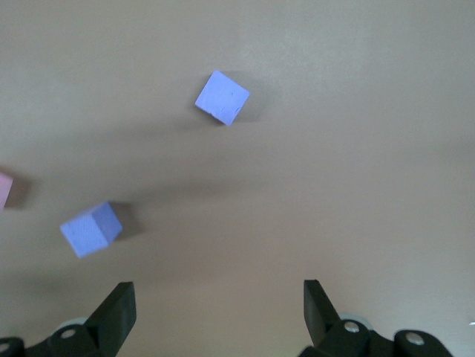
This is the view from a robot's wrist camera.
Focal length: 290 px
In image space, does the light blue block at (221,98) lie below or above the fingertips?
Above.
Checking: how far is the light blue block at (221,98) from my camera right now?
About 422 millimetres.
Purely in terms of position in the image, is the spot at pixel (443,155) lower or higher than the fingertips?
Higher.
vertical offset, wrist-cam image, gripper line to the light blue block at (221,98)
Up: 148 millimetres.
